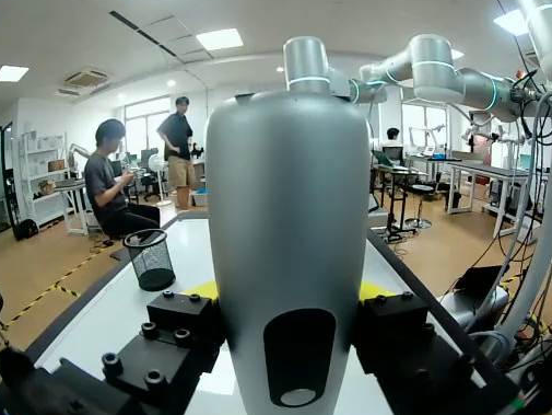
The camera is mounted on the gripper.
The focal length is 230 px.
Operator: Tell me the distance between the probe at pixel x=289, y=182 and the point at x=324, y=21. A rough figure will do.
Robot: approx. 129 in
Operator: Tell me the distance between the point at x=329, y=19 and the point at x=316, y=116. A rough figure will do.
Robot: approx. 126 in
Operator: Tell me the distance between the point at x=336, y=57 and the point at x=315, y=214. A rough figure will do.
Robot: approx. 170 in
